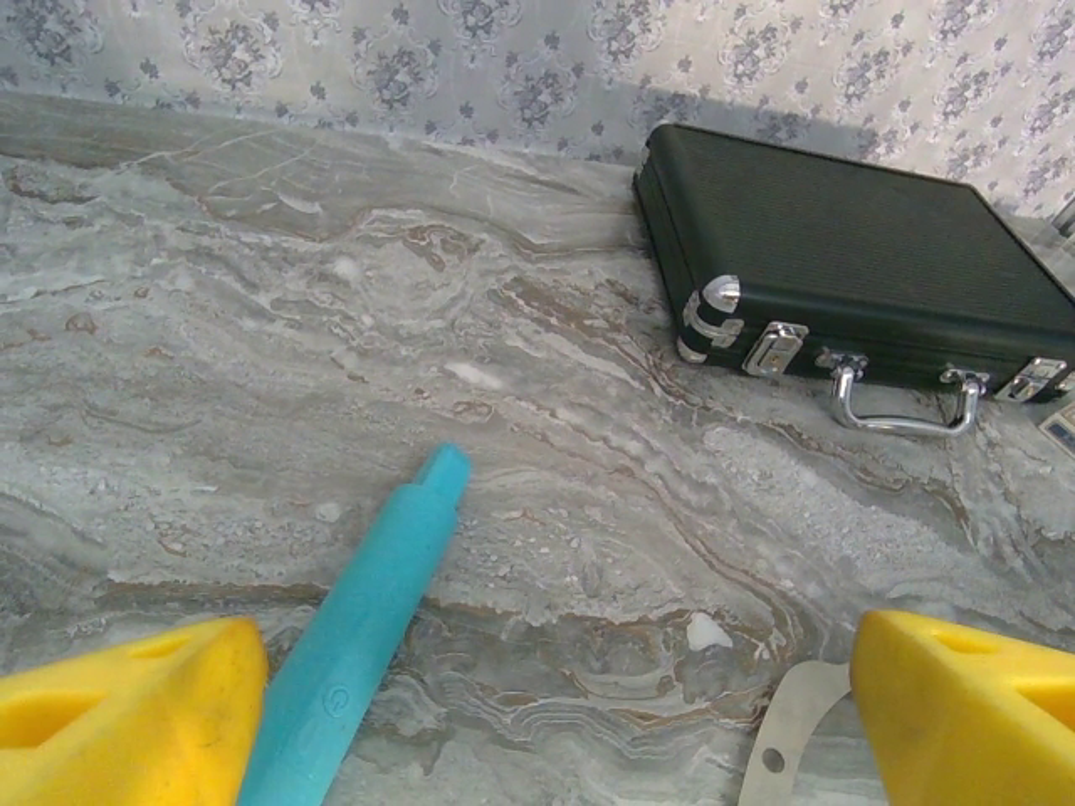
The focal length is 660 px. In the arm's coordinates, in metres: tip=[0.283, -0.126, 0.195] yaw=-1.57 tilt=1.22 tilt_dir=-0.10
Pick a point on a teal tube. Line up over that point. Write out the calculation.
Teal tube: at (361, 622)
Spot straight below the gripper: below the image
Error right in the image ~ -0.033 m
Error up in the image ~ 0.067 m
Image right, in the arm's axes = (cos(yaw), sin(yaw)) = (cos(-1.57), sin(-1.57)) = (0.001, -1.000)
Image up, in the arm's axes = (-sin(yaw), cos(yaw)) = (1.000, 0.001)
Move = error right * image right + error up * image up = -0.033 * (0.001, -1.000) + 0.067 * (1.000, 0.001) = (0.067, 0.033) m
Target = tip + move = (0.283, -0.126) + (0.067, 0.033) = (0.350, -0.093) m
Length of the move = sqrt(0.067**2 + 0.033**2) = 0.075 m
Lined up before the move (within 0.02 m)? 0.075 >= 0.02, so no
